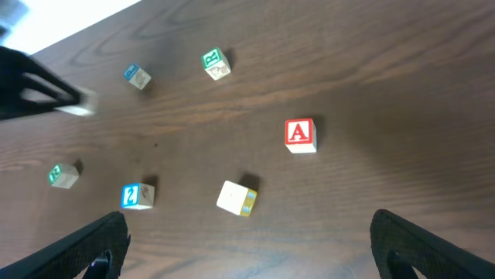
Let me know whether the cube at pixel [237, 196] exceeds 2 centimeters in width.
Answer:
Yes
